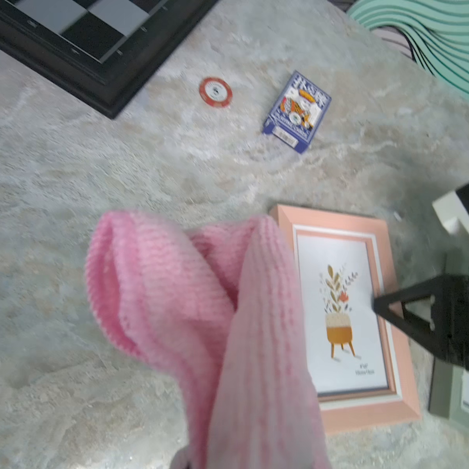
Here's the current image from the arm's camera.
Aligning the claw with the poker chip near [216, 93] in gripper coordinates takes 1.3 in left and 3.6 in up.
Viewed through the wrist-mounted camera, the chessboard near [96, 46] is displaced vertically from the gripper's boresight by 5.0 in up.
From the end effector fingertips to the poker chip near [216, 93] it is 11.8 in.
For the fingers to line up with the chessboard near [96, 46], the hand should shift 5.3 in left.
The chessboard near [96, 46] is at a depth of 9.5 in.
